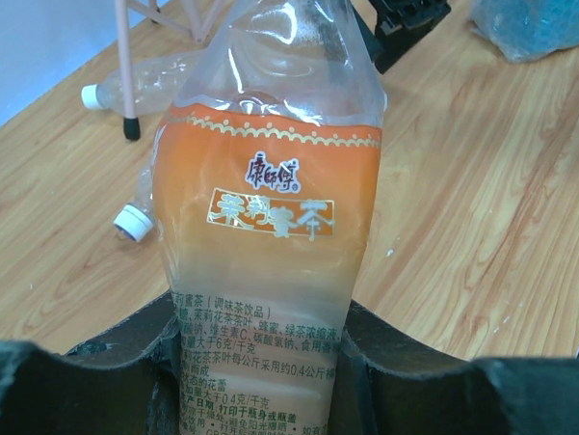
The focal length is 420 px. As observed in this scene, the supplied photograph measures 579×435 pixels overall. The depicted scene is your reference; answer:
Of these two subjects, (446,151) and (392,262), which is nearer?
(392,262)

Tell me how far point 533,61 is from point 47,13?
647 millimetres

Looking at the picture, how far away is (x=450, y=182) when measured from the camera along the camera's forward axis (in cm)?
37.9

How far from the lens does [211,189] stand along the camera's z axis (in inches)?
3.00

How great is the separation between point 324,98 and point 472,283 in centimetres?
28.0

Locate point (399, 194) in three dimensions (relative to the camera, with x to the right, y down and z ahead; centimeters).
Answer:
(9.7, -2.1, 38.0)

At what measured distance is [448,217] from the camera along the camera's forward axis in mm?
357

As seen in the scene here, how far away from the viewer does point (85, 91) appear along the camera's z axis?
499 mm

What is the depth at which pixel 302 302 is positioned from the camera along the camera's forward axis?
0.248 ft

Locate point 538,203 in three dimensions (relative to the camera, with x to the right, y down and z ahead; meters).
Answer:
(0.202, -0.012, 0.352)

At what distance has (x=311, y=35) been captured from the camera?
0.087 m

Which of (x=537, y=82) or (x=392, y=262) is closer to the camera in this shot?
(x=392, y=262)

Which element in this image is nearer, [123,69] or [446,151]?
[446,151]

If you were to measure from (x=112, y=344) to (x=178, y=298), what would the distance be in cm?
1.4

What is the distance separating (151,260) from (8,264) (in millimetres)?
163

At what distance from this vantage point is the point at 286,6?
8.9 centimetres

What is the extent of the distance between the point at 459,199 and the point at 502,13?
0.794ft

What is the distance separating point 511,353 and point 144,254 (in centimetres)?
30.5

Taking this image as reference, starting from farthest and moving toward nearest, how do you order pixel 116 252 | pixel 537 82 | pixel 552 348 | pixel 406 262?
1. pixel 537 82
2. pixel 116 252
3. pixel 406 262
4. pixel 552 348

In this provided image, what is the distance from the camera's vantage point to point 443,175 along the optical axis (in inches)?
15.16

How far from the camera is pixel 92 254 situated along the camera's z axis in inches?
15.55

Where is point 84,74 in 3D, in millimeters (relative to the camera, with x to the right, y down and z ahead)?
(-315, -219, 617)

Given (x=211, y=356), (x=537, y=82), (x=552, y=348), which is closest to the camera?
(x=211, y=356)
